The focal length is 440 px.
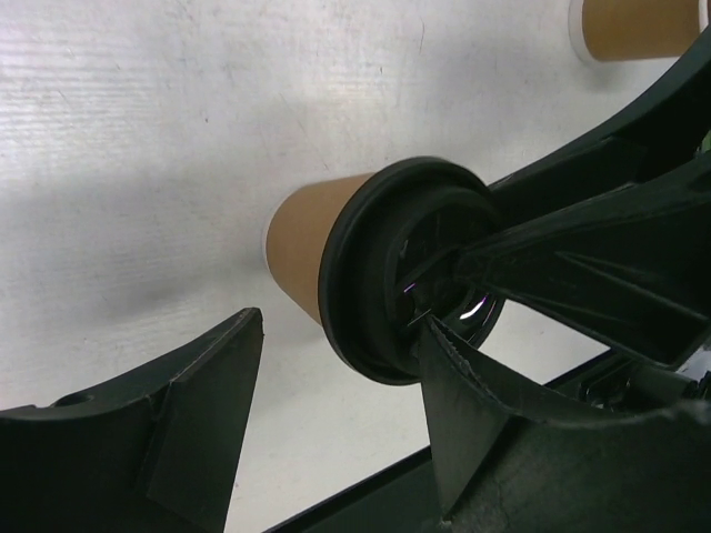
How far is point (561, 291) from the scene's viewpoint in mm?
154

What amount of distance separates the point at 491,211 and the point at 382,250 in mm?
49

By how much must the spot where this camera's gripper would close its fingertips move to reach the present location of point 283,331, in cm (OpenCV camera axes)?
(-3.4, 1.7, 10.0)

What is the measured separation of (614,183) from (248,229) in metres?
0.168

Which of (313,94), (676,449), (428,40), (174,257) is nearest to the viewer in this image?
(676,449)

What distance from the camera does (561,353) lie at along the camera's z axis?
42.3 centimetres

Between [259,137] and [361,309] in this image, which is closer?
[361,309]

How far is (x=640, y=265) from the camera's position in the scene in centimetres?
14.2

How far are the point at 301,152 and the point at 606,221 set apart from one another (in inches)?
5.98

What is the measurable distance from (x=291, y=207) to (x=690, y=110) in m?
0.164

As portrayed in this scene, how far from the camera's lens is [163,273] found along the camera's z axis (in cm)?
20.6

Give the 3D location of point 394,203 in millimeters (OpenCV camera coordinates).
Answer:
(14, -23, 148)

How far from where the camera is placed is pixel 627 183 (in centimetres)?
17.2

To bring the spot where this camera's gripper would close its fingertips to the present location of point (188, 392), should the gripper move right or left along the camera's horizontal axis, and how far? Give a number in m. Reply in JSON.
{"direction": "left", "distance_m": 0.028}

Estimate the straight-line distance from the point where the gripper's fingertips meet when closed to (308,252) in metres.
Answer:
0.034

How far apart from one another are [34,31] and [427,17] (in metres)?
0.200

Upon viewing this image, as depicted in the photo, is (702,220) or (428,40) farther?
(428,40)

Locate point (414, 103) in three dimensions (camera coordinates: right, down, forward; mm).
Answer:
(38, -103, 267)

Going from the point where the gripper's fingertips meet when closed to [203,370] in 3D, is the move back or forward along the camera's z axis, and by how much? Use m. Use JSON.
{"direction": "back", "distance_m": 0.055}

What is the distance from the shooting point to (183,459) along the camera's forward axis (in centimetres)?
8.4

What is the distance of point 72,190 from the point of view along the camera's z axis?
180 millimetres

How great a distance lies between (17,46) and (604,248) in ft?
0.730

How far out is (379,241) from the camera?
0.473 feet

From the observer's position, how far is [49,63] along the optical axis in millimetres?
167

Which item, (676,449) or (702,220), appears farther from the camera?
(702,220)

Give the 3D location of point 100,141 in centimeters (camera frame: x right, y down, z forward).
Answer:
(-10.6, -5.5, 18.2)

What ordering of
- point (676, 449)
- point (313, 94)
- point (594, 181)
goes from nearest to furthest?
1. point (676, 449)
2. point (594, 181)
3. point (313, 94)
